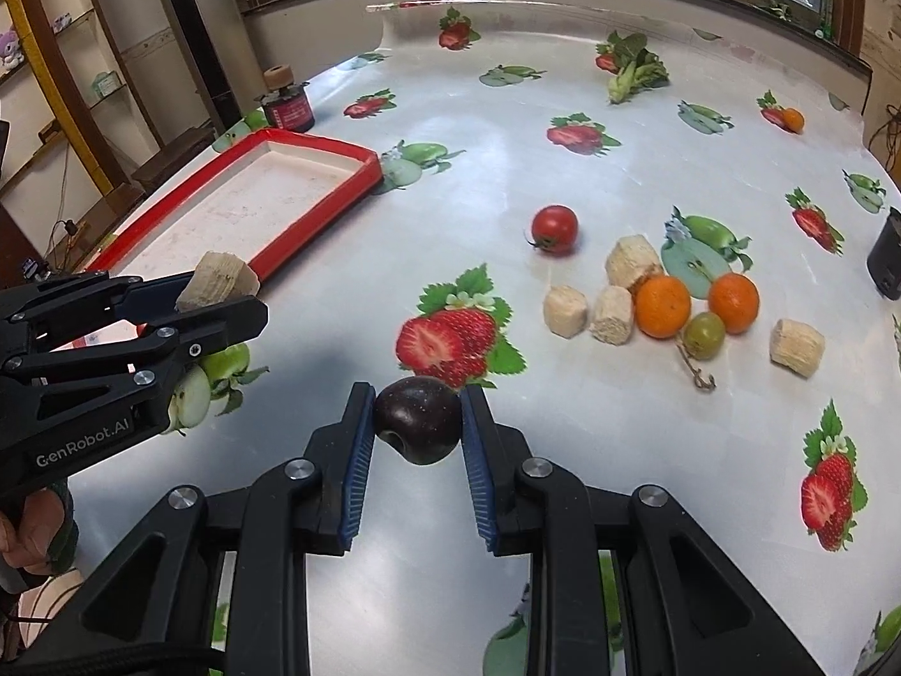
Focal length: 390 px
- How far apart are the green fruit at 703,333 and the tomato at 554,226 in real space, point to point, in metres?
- approx. 0.113 m
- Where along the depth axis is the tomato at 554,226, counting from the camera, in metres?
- approx. 0.234 m
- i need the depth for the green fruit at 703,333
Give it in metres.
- approx. 0.171 m
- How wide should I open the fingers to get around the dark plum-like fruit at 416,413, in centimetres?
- approx. 2.8 cm
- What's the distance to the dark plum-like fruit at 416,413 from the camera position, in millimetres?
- approx. 110 mm
